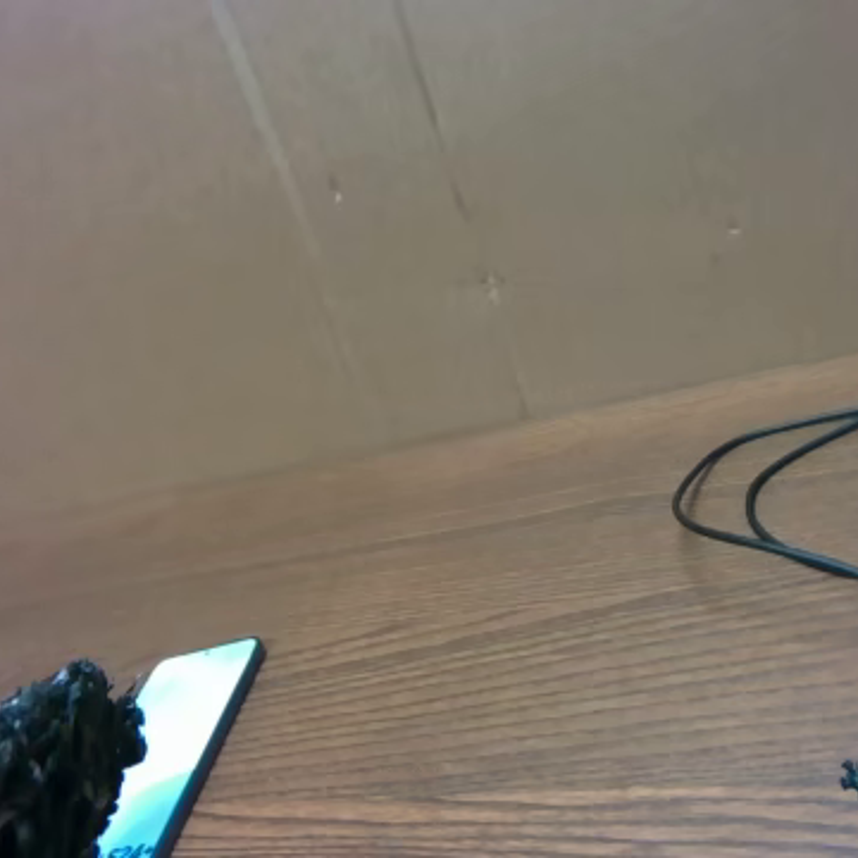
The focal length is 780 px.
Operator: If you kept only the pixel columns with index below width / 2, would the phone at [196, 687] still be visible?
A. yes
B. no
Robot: A. yes
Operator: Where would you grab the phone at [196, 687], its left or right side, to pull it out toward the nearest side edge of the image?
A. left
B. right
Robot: A. left
